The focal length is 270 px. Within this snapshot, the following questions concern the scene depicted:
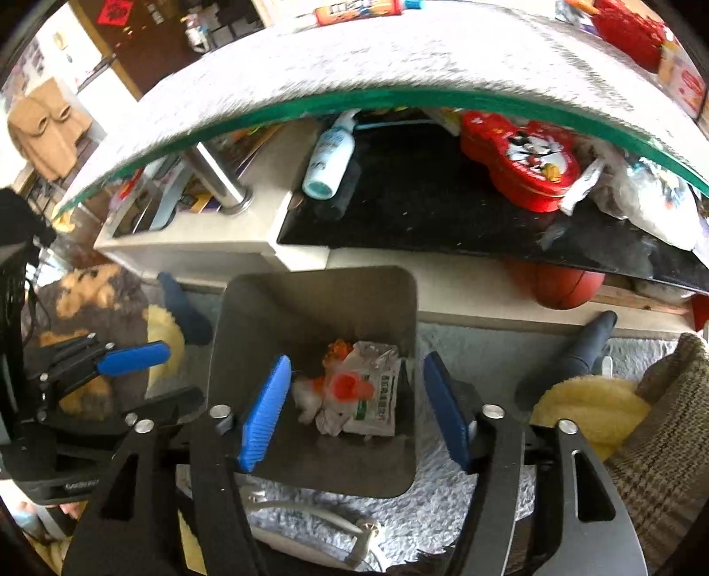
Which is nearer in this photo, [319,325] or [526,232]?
[526,232]

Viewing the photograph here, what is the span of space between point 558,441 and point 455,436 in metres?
0.033

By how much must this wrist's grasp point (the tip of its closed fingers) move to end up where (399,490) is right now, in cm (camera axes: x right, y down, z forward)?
(3.3, 11.2, 3.3)

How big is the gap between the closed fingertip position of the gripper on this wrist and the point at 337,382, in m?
0.287

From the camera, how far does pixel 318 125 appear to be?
36.5 centimetres

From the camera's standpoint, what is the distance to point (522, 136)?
0.756 feet

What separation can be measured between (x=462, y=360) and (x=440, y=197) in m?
0.260

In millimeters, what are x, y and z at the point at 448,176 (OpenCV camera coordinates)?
(110, -133, 283)

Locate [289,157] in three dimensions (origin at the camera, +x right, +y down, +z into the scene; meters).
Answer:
(-0.091, -0.189, 0.345)

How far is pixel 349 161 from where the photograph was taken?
1.062ft

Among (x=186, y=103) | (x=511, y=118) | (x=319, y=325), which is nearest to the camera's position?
(x=186, y=103)

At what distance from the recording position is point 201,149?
23.7 centimetres

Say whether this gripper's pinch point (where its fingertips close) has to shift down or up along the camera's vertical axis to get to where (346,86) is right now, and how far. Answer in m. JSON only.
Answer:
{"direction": "up", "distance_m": 0.132}

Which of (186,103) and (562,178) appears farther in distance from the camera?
(562,178)

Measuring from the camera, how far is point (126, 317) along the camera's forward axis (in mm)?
278

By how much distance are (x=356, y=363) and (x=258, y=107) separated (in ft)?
1.178

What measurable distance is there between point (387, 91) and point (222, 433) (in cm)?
14.6

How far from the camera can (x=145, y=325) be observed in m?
0.318

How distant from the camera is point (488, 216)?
253 mm

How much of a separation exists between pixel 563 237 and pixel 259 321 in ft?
1.183

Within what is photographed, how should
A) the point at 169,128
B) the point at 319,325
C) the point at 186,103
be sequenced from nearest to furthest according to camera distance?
1. the point at 169,128
2. the point at 186,103
3. the point at 319,325

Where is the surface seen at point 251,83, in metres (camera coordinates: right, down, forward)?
(-0.069, -0.141, 0.135)

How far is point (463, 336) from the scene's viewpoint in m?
0.414

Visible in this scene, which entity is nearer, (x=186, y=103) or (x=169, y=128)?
(x=169, y=128)

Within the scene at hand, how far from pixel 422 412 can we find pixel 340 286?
0.842 feet

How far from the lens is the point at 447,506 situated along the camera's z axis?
312 millimetres

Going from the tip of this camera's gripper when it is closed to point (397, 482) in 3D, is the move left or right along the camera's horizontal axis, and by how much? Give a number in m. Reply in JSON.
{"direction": "right", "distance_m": 0.032}
